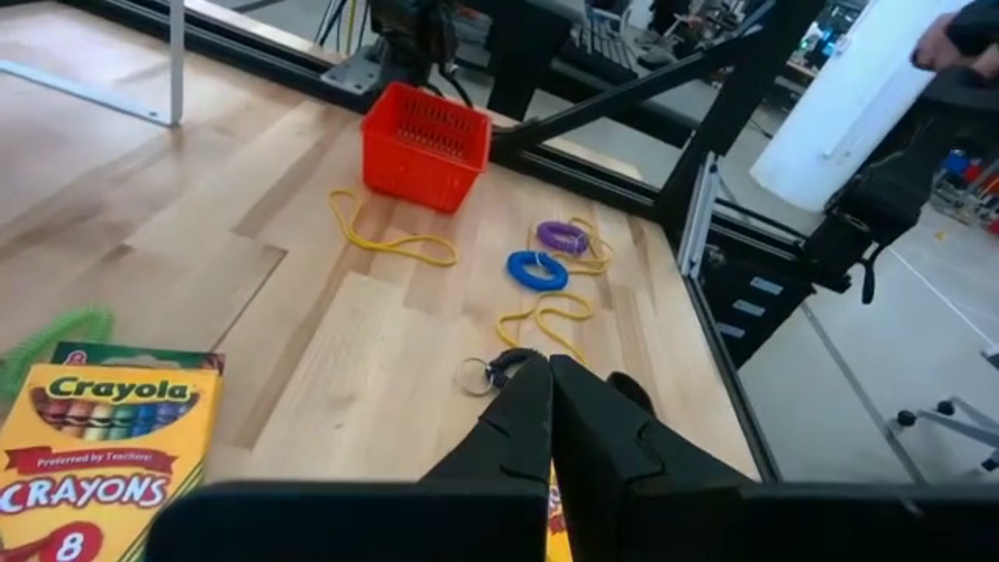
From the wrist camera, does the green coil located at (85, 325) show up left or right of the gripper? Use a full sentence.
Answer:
The green coil located at (85, 325) is positioned to the gripper's left.
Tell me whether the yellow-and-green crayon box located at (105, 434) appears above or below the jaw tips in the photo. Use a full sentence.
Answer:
The yellow-and-green crayon box located at (105, 434) appears below the jaw tips in the photo.
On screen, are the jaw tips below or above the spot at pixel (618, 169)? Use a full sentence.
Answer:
In the image, the jaw tips are below the spot at pixel (618, 169).
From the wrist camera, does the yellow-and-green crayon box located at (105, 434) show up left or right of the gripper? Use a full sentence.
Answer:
The yellow-and-green crayon box located at (105, 434) is positioned to the gripper's left.
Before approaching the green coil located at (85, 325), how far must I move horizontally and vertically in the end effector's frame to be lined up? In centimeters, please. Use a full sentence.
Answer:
The in-plane displacement from the gripper axis to the green coil located at (85, 325) amounts to 22.5 centimeters to the left and 5.1 centimeters down.
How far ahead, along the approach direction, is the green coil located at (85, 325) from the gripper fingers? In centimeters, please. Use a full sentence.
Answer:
The along-axis distance from the fingertips to the green coil located at (85, 325) works out to 13.7 centimeters.
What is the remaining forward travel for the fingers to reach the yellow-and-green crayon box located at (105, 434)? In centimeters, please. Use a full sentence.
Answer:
Along the gripper's pointing direction, the yellow-and-green crayon box located at (105, 434) lies ahead of the fingertips by 7.8 centimeters.
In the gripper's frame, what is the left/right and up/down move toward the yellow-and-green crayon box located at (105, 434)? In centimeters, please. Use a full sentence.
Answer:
Aligning the claw with the yellow-and-green crayon box located at (105, 434) in the tool frame takes 17.7 centimeters to the left and 7.4 centimeters down.
